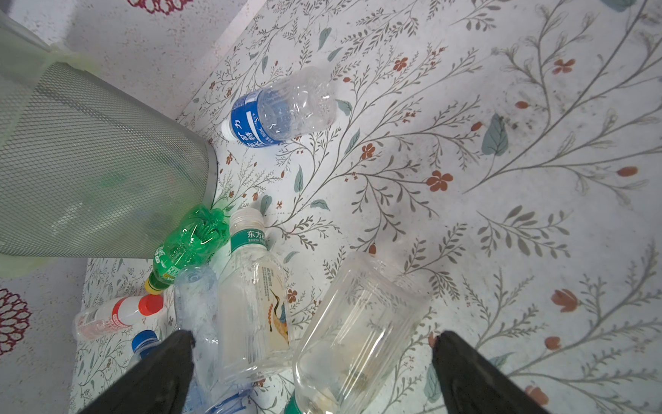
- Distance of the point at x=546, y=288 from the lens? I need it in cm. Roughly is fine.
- 17 centimetres
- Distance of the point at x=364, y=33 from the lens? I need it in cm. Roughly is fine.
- 30 centimetres
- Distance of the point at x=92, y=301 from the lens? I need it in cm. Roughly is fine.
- 60 centimetres
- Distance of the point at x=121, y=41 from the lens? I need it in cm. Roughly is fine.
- 46 centimetres
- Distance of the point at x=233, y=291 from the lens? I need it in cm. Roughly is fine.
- 25 centimetres
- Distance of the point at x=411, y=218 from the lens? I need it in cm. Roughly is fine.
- 23 centimetres
